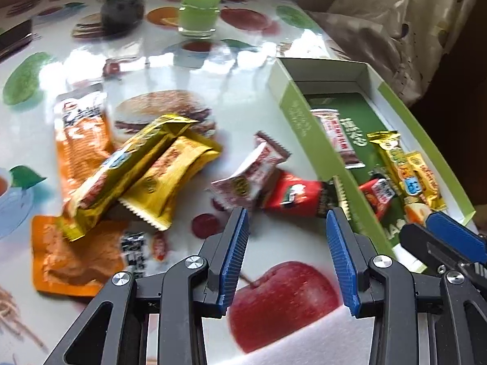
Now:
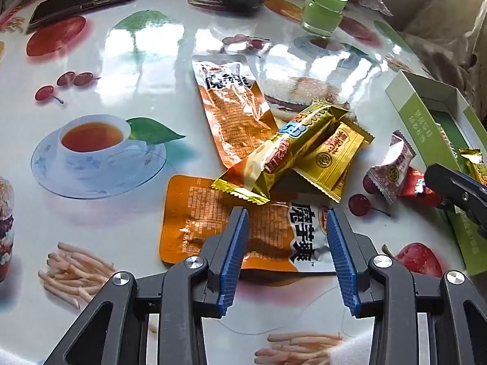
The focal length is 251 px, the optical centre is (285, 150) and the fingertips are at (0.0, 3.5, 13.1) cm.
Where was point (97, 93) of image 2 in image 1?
out of view
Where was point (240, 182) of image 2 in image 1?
[69, 219]
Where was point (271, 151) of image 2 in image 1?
[89, 187]
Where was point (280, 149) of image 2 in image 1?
[96, 184]
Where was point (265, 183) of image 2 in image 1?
[85, 218]
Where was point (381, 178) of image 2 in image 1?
[226, 194]
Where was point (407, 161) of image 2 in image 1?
[269, 167]
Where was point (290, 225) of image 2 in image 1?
[121, 255]
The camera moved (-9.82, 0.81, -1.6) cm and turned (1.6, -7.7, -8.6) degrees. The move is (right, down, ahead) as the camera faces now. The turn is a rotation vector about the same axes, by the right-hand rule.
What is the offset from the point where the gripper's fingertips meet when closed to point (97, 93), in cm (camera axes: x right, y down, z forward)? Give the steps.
In image 1: out of view, so can't triangulate
Estimated depth ≈ 15.7 cm
Right of the camera ≈ -15.1 cm
Down from the camera ≈ -4.6 cm
From the fingertips = (right, down, depth) − fingertips = (-15.1, -4.6, 15.7) − (0.0, 3.5, 13.1) = (-15.1, -8.1, 2.6) cm
Between the fingers? no
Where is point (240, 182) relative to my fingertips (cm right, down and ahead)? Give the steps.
In image 1: (69, 219)
Lens distortion: too large to triangulate
Estimated depth ≈ 14.1 cm
Right of the camera = (x − centre x) × depth / focal length = (240 − 285) × 14.1 / 251 = -2.5 cm
Down from the camera = (y − centre y) × depth / focal length = (182 − 150) × 14.1 / 251 = 1.8 cm
From the fingertips = (right, down, depth) − fingertips = (-2.5, 1.8, 14.1) − (0.0, 3.5, 13.1) = (-2.5, -1.7, 1.0) cm
Between the fingers? maybe
